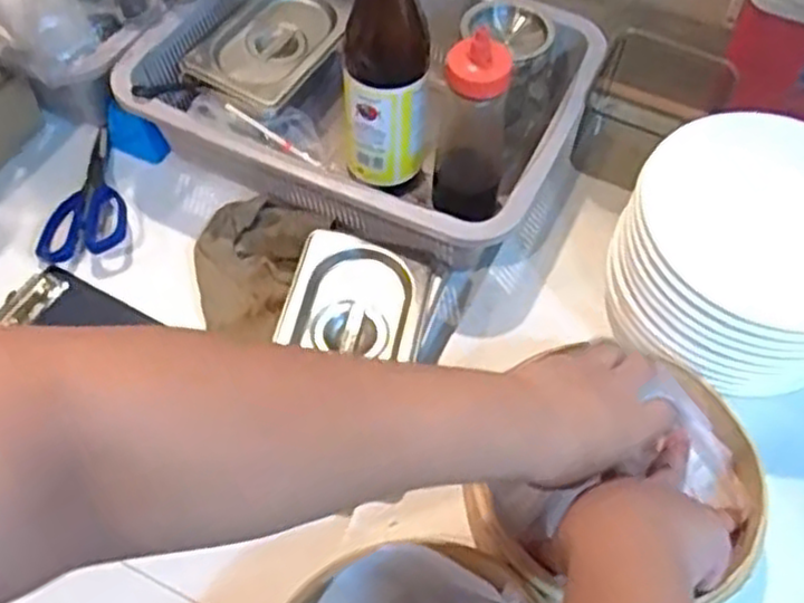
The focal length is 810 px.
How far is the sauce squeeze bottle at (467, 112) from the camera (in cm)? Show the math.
Opposite edges: (483, 27), (464, 220)
Real size parallel to the image plane ≈ 16.5 cm
Apparent size = √((483 − 464)² + (220 − 27)²) = 194 px
Distance = focal length × real size ÷ apparent size = 810 × 16.5 ÷ 194 = 68.9 cm
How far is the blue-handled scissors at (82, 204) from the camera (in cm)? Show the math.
Opposite edges: (109, 132), (38, 258)
Real size parallel to the image plane ≈ 13.1 cm
Apparent size = √((109 − 38)² + (258 − 132)²) = 145 px
Distance = focal length × real size ÷ apparent size = 810 × 13.1 ÷ 145 = 73.2 cm
